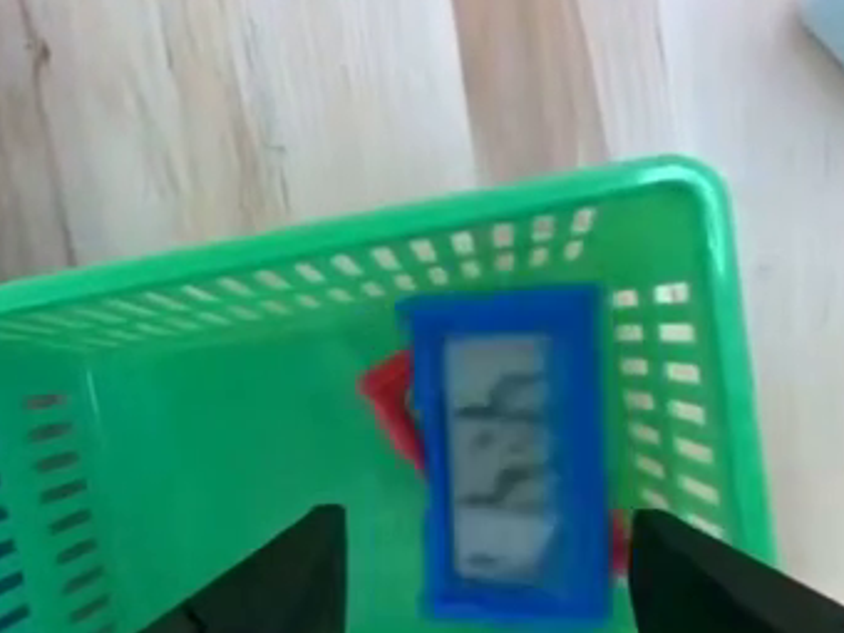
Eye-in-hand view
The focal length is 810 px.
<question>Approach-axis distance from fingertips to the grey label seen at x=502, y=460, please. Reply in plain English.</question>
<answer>1.9 in forward.</answer>
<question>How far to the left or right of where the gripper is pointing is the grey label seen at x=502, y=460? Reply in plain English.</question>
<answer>Roughly 0.2 in to the right for the grey label seen at x=502, y=460.</answer>
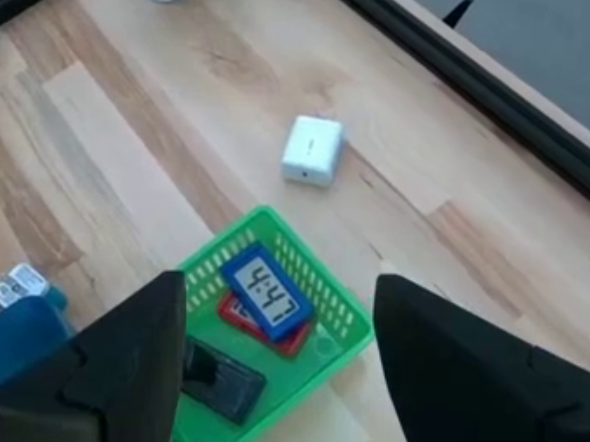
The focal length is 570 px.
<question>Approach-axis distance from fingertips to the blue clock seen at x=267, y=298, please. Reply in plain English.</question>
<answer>9.2 in forward.</answer>
